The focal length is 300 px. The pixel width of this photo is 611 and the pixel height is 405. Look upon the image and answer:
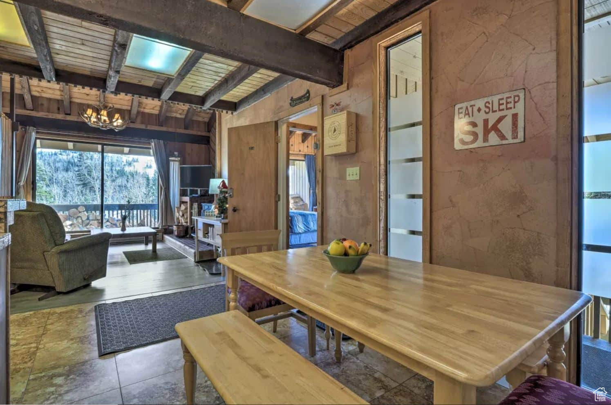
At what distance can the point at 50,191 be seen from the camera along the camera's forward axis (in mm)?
6426

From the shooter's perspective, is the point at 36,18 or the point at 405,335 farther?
the point at 36,18

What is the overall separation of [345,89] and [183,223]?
5.53m

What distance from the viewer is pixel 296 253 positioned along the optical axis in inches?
79.5

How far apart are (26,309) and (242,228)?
2.31m

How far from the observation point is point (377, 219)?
2.58 metres

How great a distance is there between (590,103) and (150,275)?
4.76 m

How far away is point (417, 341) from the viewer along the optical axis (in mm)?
799

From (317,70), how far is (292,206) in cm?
580

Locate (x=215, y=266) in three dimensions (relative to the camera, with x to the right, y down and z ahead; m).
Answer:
(-1.40, 0.99, 4.67)

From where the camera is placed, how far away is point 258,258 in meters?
1.84

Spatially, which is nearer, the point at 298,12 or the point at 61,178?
the point at 298,12

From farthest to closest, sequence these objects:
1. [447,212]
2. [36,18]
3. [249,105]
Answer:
[249,105] > [36,18] > [447,212]

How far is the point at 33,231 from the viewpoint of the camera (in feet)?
10.4

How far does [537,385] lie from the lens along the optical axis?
1.03 m

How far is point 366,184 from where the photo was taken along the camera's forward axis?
2.71m

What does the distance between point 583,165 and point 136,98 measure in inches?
292

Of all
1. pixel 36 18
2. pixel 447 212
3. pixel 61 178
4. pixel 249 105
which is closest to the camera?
pixel 447 212

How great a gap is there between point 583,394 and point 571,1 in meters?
1.80

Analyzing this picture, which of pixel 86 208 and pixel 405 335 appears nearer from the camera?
pixel 405 335

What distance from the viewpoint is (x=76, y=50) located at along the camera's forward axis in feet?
10.8

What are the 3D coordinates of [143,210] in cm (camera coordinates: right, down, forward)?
(-407, 19, 754)

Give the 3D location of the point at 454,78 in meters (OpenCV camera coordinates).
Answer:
(1.02, -0.84, 2.05)
